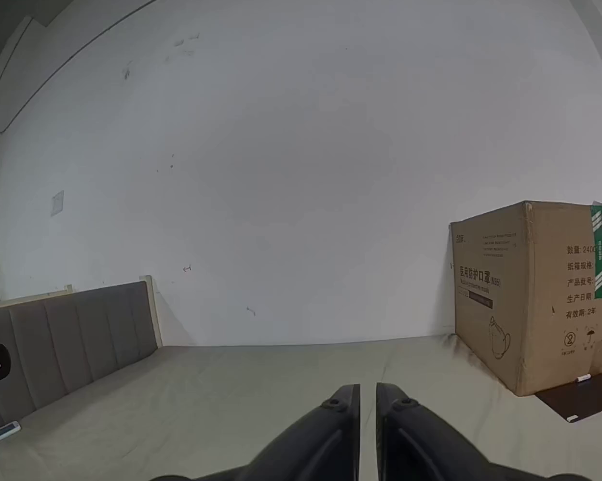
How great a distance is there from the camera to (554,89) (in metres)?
0.923

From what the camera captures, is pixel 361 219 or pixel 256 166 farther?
pixel 256 166

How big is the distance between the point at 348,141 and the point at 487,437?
1194 mm

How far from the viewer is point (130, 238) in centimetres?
143.9

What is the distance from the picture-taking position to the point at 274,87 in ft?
4.207

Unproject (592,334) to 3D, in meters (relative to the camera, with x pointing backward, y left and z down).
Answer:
(-0.390, -0.739, 0.225)

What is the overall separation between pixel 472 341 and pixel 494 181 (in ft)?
2.419

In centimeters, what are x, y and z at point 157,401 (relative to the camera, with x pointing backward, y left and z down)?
(-70.3, 48.2, 47.3)

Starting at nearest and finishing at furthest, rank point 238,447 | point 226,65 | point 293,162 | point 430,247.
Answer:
point 238,447 → point 430,247 → point 293,162 → point 226,65

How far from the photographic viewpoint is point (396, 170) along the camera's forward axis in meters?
1.133

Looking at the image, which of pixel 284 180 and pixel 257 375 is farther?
pixel 284 180

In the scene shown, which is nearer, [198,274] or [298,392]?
[298,392]

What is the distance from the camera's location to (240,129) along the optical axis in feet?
4.289

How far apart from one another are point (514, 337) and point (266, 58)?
1.647 m

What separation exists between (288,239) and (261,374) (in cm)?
58.5

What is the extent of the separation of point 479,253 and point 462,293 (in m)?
0.255

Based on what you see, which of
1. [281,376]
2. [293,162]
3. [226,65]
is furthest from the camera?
[226,65]

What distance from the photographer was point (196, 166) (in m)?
1.353

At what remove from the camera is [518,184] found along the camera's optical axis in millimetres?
983

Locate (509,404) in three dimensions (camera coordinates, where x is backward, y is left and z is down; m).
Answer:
(-0.428, -0.475, 0.383)

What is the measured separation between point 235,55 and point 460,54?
1214 millimetres

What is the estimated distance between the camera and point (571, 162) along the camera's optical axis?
903 millimetres

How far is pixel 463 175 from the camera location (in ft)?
3.467
